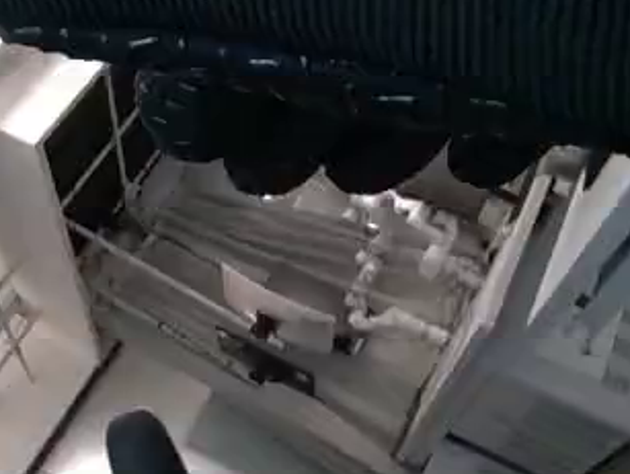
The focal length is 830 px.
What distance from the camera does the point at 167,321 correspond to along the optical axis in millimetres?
4127

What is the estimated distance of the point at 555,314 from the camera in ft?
5.721

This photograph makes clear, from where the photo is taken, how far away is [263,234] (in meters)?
4.250

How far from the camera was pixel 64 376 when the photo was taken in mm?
4246

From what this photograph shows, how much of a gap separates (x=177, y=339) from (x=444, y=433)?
137.6 cm

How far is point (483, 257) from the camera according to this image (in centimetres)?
391.6

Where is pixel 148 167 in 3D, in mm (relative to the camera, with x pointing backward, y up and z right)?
(-4441, 375, -901)

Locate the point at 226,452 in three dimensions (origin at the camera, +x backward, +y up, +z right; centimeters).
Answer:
(-408.8, -108.3, -44.5)

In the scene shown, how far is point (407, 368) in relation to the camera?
4.073 metres

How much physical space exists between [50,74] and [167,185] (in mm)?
1183

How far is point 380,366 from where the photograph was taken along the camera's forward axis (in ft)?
13.379

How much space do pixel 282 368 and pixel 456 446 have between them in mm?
901

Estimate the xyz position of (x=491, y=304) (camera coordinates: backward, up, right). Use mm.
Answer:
(-3295, -270, 693)

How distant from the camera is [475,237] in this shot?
396.7 cm

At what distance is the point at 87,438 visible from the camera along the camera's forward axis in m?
4.091
